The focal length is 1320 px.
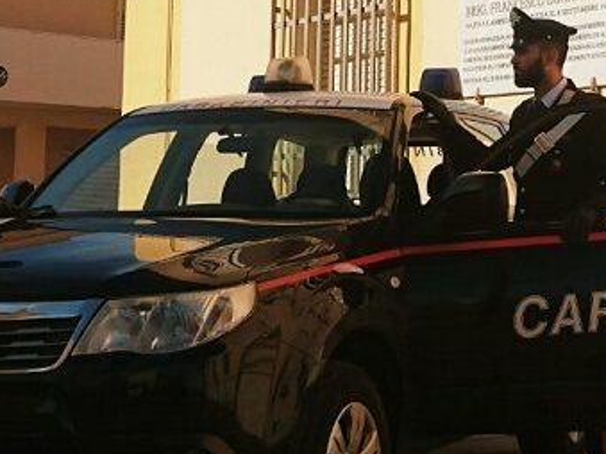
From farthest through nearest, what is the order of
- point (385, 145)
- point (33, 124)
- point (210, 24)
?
1. point (33, 124)
2. point (210, 24)
3. point (385, 145)

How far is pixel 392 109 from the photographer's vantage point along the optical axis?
16.9ft

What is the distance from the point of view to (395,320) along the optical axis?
4414mm

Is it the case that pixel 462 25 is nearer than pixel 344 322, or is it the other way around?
pixel 344 322

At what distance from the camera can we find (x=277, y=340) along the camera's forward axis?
3.78m

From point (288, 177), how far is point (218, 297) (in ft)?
4.13

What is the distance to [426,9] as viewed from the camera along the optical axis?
9.38 m

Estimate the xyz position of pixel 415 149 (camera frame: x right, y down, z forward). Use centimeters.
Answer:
(49, -34, 572)

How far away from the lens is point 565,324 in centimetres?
465

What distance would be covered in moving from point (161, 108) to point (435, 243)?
1588 mm

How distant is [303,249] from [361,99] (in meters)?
1.35

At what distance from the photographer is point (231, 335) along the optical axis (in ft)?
12.0

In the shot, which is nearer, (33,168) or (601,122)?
(601,122)

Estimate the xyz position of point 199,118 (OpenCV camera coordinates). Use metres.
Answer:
(-0.42, -0.44, 5.40)

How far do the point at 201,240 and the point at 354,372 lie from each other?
637 millimetres

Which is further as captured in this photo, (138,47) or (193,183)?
(138,47)

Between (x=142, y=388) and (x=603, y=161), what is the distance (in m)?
2.27

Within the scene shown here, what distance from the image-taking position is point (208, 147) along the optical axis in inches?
210

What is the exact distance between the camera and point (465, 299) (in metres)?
4.55

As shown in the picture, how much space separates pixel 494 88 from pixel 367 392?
491 cm

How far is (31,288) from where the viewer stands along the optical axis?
371 cm

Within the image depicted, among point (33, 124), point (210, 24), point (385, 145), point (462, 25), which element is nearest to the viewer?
point (385, 145)

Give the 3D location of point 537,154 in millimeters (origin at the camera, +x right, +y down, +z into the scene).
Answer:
(892, -276, 4999)
